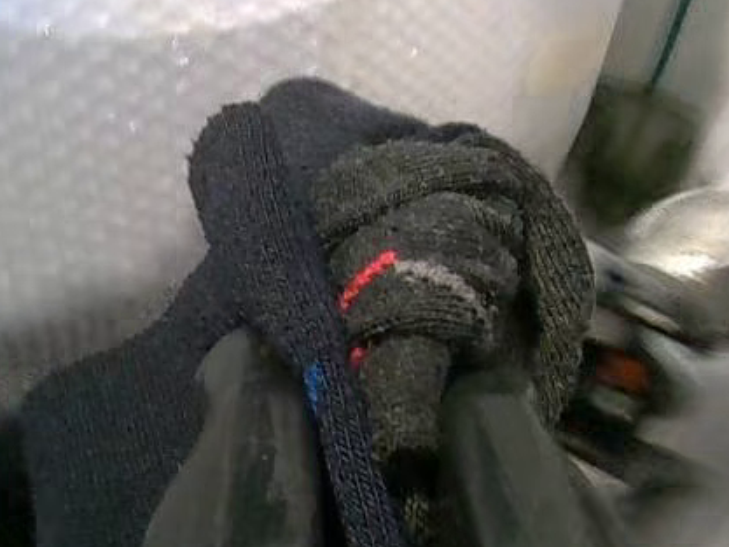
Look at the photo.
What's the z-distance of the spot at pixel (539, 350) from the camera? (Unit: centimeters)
Its depth is about 10.3 cm.

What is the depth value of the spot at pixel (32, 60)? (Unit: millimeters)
I'd say 199 mm.

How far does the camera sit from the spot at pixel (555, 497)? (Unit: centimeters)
Estimated at 6.5 cm.

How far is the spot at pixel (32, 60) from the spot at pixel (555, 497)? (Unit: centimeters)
I'd say 19.4 cm.

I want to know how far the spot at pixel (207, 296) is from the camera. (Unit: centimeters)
Its depth is about 11.4 cm.

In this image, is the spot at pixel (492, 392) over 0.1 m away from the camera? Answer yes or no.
no

